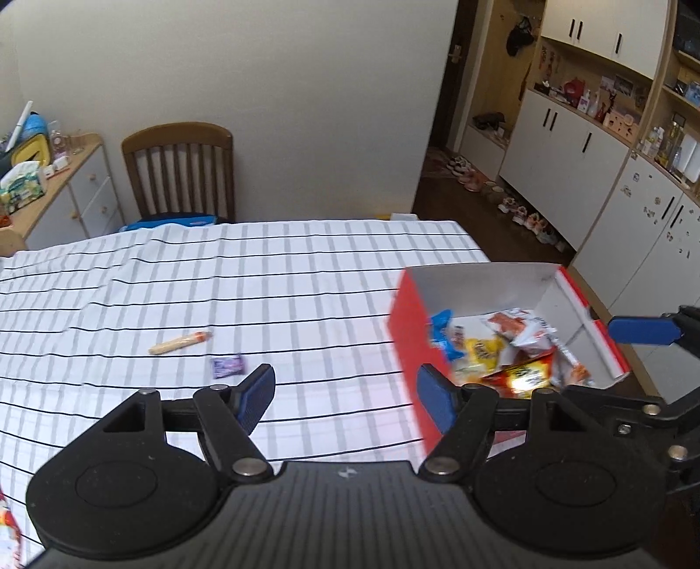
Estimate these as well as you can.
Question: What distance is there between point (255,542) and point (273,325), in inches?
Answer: 16.4 inches.

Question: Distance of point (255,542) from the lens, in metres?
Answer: 0.039 metres.

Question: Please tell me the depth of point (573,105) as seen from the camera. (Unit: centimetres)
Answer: 171.5 centimetres.

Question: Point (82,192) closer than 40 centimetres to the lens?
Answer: No.

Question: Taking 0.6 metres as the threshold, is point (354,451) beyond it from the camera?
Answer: No.

